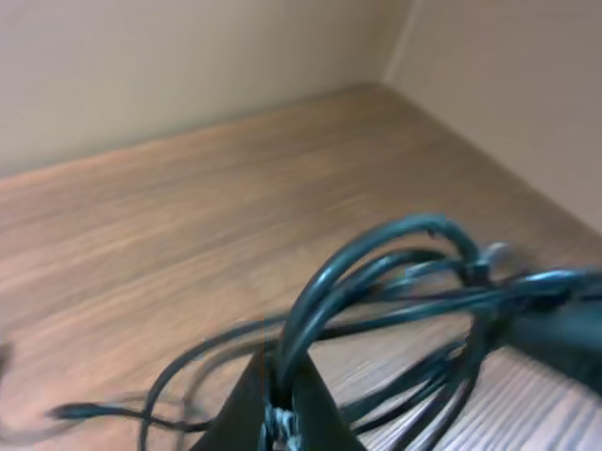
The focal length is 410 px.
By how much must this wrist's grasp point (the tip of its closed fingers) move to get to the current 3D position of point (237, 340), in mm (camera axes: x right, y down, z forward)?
(-64, 89, 339)

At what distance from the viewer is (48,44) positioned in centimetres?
45.9

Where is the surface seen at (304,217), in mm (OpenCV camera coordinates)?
(4, -12, 583)

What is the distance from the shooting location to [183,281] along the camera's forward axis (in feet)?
1.54

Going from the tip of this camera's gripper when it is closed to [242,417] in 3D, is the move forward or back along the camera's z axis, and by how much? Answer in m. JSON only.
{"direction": "back", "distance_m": 0.033}

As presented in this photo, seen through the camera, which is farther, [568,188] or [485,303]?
[568,188]

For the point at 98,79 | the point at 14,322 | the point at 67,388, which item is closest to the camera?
the point at 67,388

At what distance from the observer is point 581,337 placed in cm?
10.2

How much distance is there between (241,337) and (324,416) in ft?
1.28

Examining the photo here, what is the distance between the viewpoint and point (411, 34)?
846 millimetres

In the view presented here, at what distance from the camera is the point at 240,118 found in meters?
0.71

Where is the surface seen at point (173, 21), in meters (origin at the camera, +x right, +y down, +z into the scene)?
(-0.171, -0.273, 0.536)

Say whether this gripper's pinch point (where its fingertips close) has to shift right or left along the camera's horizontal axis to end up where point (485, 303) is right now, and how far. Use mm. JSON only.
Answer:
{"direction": "right", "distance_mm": 54}

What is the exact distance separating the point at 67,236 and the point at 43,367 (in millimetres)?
164

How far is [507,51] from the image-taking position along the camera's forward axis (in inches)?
28.37

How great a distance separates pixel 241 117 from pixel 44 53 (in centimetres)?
32.3

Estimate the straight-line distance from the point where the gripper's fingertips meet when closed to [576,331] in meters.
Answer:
0.07

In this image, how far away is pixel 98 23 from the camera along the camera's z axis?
478mm

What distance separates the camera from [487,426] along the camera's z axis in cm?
43.1

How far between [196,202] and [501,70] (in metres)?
0.59

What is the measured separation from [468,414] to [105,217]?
48.1cm

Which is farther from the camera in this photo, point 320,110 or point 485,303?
point 320,110

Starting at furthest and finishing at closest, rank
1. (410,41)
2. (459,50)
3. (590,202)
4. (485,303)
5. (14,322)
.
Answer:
(410,41) → (459,50) → (590,202) → (14,322) → (485,303)

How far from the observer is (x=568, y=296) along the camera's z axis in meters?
0.11

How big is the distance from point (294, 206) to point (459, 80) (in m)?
0.46

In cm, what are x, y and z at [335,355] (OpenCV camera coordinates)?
(3.7, 14.3, 44.9)

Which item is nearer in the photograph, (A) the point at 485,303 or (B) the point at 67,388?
(A) the point at 485,303
